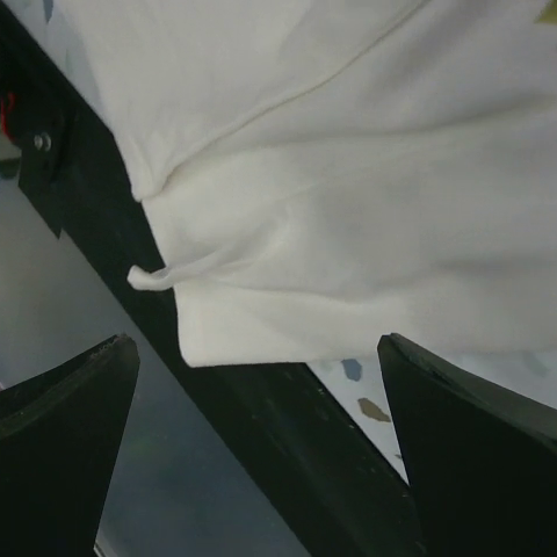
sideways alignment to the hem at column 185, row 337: left: 49 mm
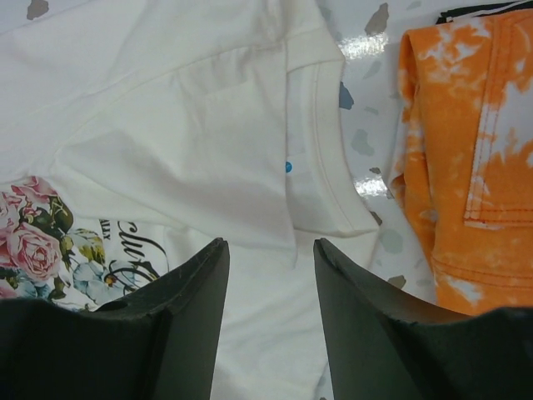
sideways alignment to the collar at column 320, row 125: right: 37 mm
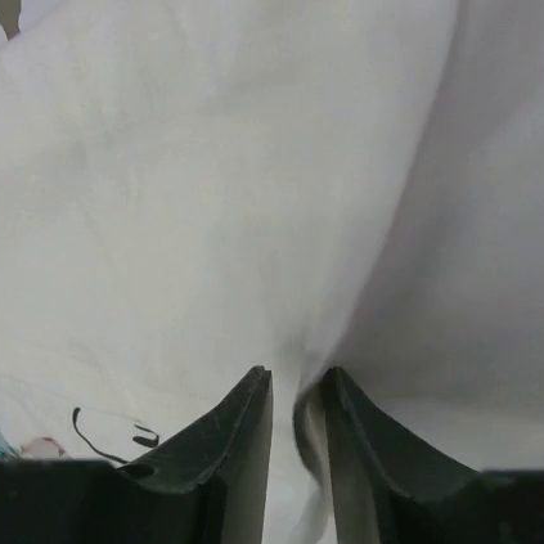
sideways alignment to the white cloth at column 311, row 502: right: 5 mm
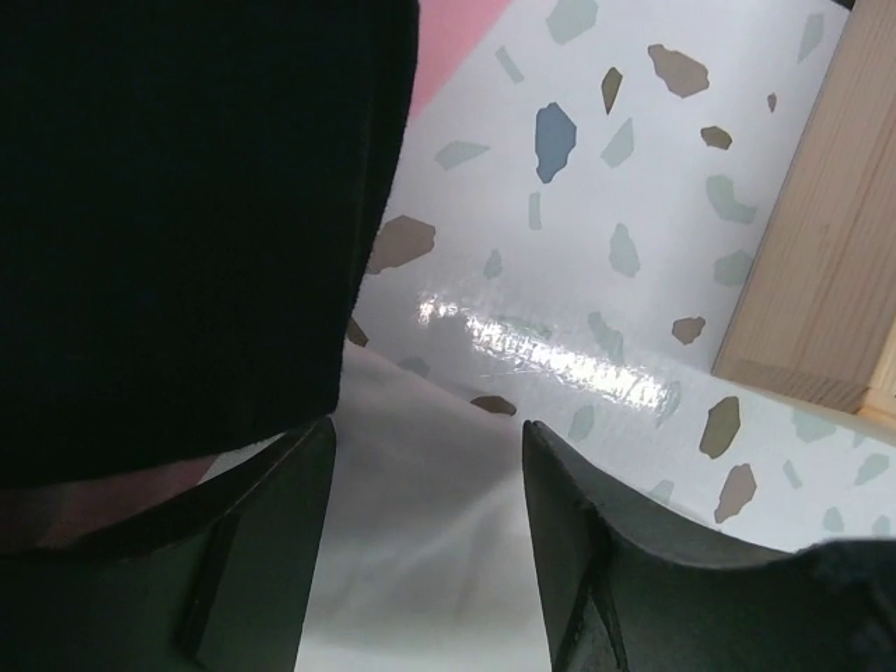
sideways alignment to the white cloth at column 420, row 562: left: 3 mm
